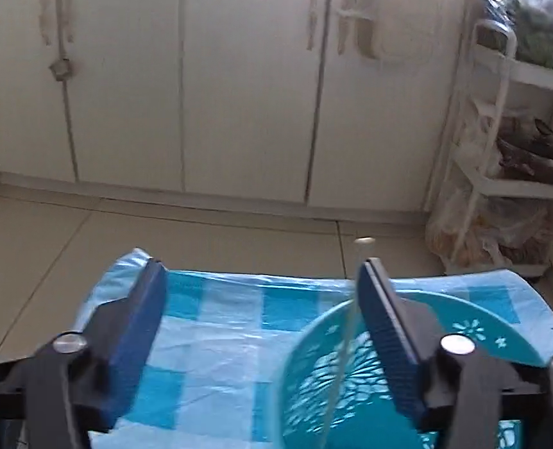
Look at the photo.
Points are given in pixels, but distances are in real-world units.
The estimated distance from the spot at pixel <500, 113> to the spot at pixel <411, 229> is 52.9 centimeters.
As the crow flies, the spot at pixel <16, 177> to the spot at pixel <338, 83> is 113.0 centimeters.
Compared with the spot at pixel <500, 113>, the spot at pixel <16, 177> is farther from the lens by 42.5 centimeters.
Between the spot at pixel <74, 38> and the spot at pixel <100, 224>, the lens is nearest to the spot at pixel <74, 38>.
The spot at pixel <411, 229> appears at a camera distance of 121.3 centimeters.
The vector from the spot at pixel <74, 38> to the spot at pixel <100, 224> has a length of 56.1 centimeters.
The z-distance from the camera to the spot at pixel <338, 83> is 95.6 centimeters.
